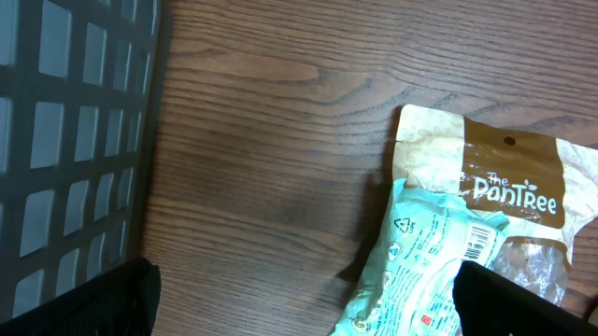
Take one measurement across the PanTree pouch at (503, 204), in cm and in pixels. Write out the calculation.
Real size ≈ 12.9 cm
Opposite edges: (394, 170), (580, 228)
Size in pixels = √((580 − 394)² + (228 − 170)²) = 195 px
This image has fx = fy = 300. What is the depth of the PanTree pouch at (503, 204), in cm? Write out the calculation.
Distance from the camera = focal length × real size ÷ size in pixels = 300 × 12.9 ÷ 195 = 19.8 cm
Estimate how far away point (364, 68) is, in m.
0.223
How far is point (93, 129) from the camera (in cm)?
14.7
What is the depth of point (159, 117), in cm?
23.7
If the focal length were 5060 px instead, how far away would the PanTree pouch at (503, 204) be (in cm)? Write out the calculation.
Distance from the camera = focal length × real size ÷ size in pixels = 5060 × 12.9 ÷ 195 = 334.7 cm
